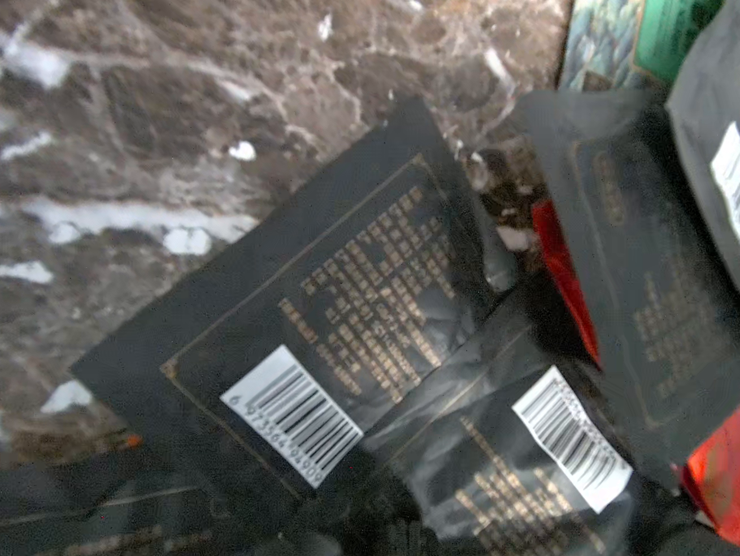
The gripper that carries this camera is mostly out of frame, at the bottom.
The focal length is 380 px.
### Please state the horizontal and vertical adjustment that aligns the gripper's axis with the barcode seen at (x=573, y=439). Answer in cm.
4.0cm right / 2.2cm up.

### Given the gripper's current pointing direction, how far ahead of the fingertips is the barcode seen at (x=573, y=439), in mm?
11mm.

